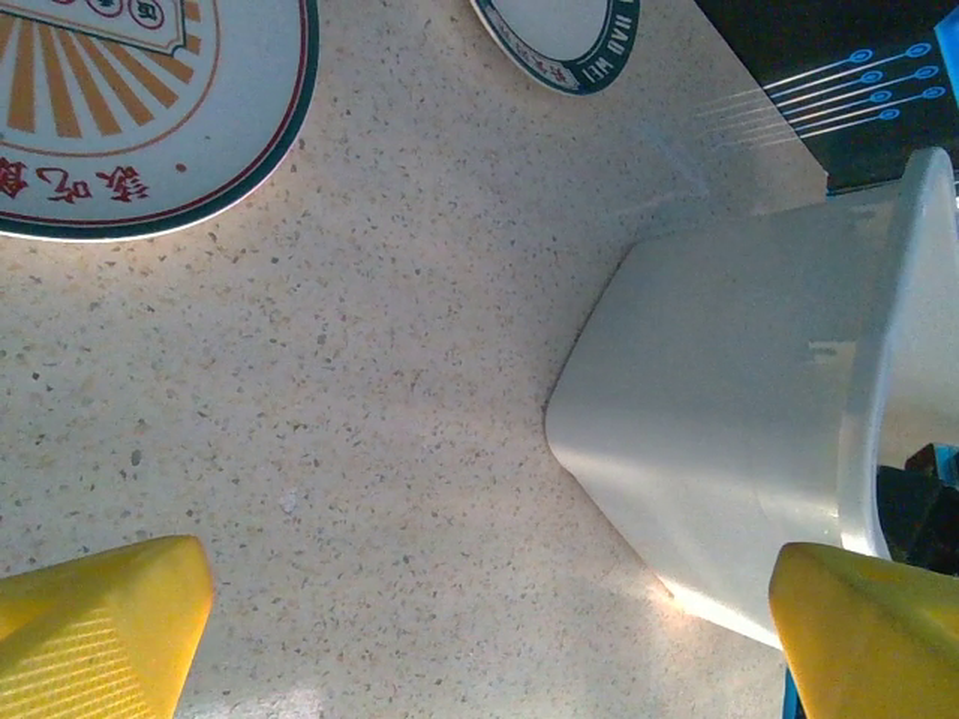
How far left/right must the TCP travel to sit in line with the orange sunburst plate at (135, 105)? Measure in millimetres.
Left: 123 millimetres.
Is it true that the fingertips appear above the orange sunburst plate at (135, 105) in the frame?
No.
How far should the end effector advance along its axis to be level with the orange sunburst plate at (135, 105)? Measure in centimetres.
14.8 centimetres.
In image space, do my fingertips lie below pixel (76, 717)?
No.
